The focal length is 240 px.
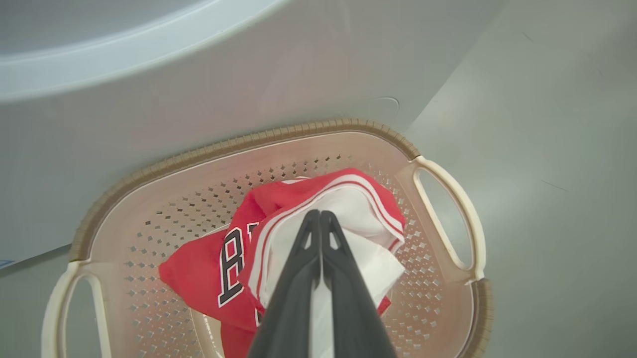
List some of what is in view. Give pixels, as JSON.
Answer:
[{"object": "basket", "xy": [249, 142]}, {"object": "clothes", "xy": [209, 258]}]

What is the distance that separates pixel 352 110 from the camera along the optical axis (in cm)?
25.1
